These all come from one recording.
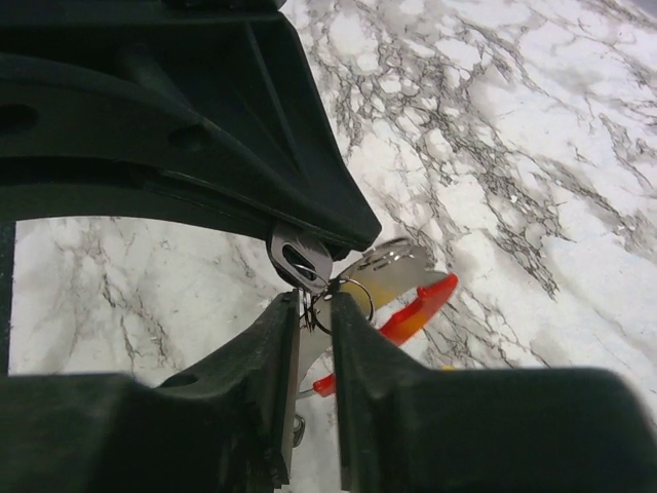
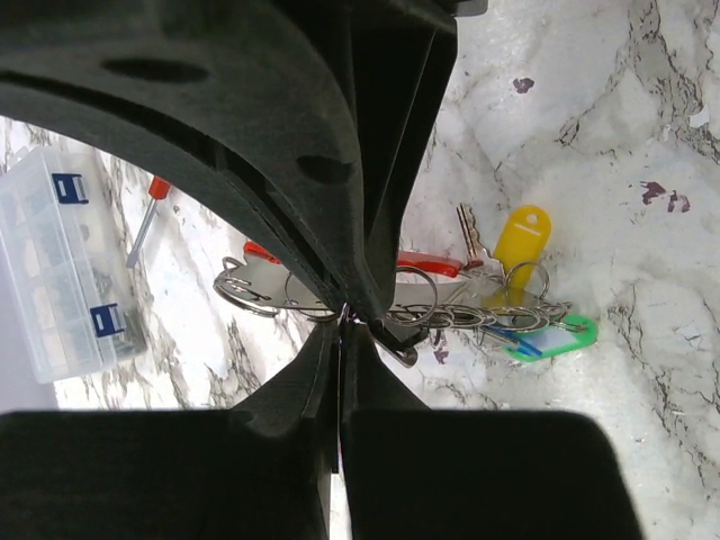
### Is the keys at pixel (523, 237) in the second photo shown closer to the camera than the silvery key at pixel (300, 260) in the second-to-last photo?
no

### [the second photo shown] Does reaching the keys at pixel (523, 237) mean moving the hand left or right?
right

